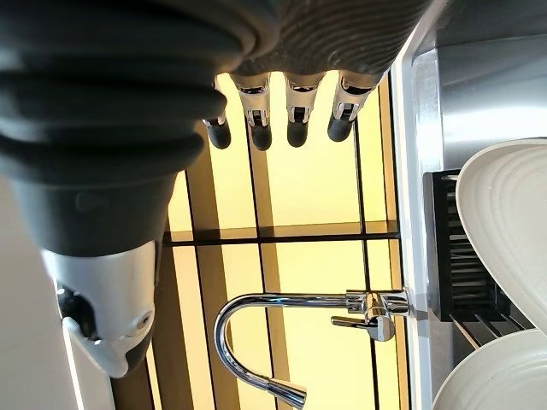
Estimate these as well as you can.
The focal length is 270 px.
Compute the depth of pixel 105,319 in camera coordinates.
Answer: 7.2 cm
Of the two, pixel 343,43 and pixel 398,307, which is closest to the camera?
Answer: pixel 343,43
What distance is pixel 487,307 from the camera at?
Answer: 39.4 cm
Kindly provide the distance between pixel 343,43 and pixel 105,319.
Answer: 10.2 cm
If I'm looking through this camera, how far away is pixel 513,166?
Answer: 21.3 cm
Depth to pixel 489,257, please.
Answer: 27.2 cm
